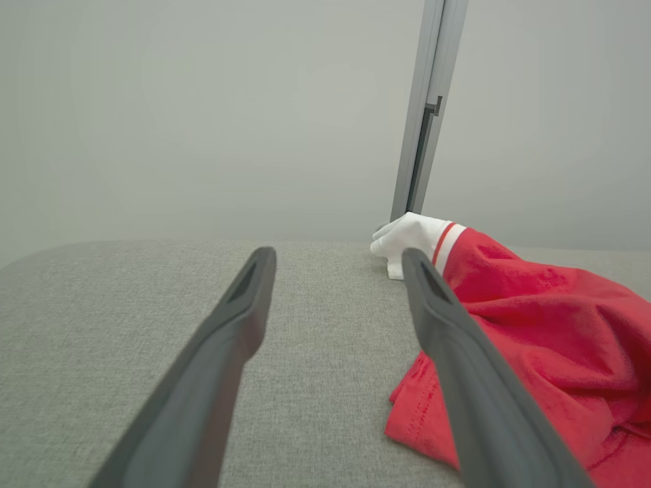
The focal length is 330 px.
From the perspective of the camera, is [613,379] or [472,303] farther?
[472,303]

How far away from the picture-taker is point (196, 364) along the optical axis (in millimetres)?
69

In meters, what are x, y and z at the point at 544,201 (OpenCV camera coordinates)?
(0.462, -0.089, 0.666)

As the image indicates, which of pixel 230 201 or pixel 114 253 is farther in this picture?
pixel 230 201

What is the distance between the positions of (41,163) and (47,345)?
1.905ft

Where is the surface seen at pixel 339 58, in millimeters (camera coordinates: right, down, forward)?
(23, -310, 544)

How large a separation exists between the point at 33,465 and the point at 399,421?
0.196 metres

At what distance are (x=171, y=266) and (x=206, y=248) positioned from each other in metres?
0.047

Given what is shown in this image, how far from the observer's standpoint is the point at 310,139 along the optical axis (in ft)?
2.017

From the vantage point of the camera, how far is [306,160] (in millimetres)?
636

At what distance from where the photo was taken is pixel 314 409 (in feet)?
0.673

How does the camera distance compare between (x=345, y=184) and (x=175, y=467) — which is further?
(x=345, y=184)

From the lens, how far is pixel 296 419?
19.9cm

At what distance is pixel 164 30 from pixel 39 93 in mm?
262

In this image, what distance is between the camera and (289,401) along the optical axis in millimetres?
209

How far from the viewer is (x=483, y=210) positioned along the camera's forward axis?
2.239ft

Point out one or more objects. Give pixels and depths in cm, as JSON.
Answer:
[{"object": "metal post", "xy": [421, 123], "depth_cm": 60.3}, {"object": "garment", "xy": [594, 326], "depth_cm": 17.1}]

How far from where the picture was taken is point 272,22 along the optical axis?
0.521 m
